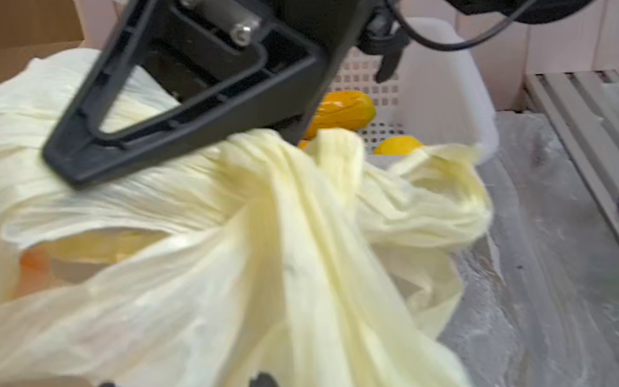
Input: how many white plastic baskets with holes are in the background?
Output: just one
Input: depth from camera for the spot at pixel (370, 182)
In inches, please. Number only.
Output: 5.8
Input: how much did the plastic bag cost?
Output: can't tell from the photo
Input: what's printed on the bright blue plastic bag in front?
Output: the bag is pale yellow, not blue
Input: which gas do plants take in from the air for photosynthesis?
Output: carbon dioxide
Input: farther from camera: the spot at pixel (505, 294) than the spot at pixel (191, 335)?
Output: yes
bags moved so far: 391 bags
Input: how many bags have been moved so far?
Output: 391 bags
